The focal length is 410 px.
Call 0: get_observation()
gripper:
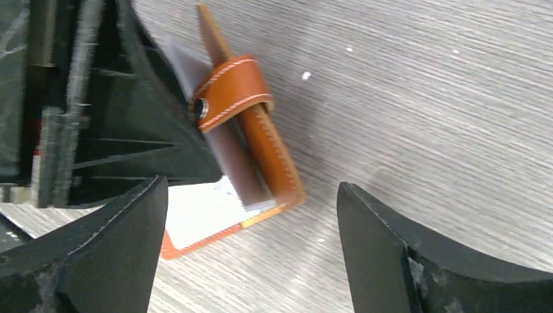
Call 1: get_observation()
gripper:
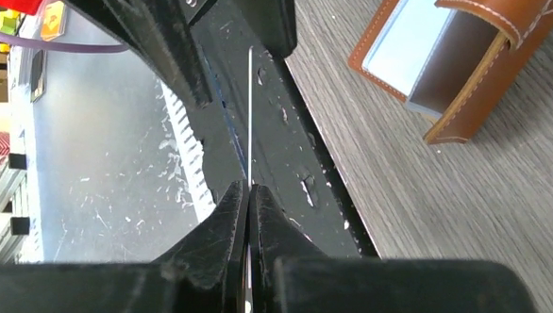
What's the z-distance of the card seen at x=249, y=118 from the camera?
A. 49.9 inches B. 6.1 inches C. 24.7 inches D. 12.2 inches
D.
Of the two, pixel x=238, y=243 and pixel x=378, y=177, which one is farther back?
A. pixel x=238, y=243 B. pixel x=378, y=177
B.
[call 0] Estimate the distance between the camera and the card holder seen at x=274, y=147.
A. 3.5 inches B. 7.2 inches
B.
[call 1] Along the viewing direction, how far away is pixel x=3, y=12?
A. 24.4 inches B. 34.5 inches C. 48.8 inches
B.
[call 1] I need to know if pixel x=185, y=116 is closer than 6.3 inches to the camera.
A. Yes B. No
B.
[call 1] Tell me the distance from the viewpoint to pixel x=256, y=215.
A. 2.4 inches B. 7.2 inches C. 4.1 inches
C.
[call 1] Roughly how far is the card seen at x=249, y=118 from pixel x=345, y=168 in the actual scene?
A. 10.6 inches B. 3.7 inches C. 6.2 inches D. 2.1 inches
B.
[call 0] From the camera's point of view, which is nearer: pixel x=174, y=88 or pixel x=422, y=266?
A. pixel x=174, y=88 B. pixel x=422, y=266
B.
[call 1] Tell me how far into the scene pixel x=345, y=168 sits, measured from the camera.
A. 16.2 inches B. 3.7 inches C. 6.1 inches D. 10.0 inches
D.
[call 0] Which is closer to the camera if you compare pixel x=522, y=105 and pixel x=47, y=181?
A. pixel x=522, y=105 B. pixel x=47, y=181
B.
